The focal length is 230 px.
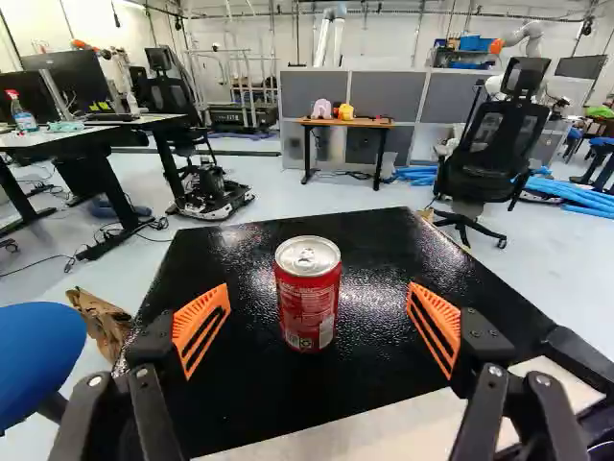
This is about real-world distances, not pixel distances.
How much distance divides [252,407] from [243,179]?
3077 mm

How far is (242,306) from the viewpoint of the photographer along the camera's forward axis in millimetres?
277

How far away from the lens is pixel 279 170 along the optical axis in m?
3.304

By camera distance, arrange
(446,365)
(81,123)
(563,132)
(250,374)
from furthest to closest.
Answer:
(563,132)
(81,123)
(250,374)
(446,365)

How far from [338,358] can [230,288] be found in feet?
0.529

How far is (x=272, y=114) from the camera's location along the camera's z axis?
5330 mm

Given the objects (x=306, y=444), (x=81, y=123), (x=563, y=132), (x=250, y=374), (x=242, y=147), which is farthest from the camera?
(x=242, y=147)

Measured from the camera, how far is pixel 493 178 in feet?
5.037

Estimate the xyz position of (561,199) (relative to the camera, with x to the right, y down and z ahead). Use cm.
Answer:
(264.8, -44.6, 241.9)

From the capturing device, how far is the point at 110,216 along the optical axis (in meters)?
2.117

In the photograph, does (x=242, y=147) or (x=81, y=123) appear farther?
(x=242, y=147)

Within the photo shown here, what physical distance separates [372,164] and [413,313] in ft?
10.296

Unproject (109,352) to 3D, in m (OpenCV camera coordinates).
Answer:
(-0.885, 0.481, 0.963)

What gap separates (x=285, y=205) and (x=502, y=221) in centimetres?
207.8

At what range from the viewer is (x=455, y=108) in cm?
262.5

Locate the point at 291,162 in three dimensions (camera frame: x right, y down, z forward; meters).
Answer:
(-0.367, -1.125, 3.327)

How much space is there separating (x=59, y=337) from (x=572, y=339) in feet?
2.774

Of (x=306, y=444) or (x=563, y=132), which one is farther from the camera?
(x=563, y=132)

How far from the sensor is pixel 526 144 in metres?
1.386

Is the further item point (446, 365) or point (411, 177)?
point (411, 177)

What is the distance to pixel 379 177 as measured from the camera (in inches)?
106.77

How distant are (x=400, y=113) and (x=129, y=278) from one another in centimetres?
303.8

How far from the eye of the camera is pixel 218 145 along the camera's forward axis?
4470 millimetres
